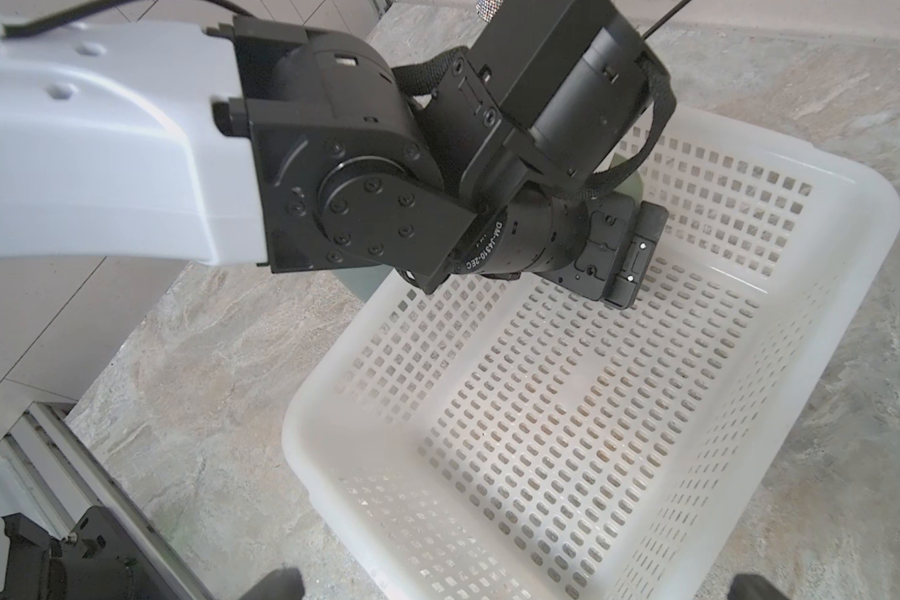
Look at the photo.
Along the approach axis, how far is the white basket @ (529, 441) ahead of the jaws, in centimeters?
About 22.5 cm along the axis.

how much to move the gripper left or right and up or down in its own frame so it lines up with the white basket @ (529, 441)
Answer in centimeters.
Go 1.0 cm right and 14.8 cm down.

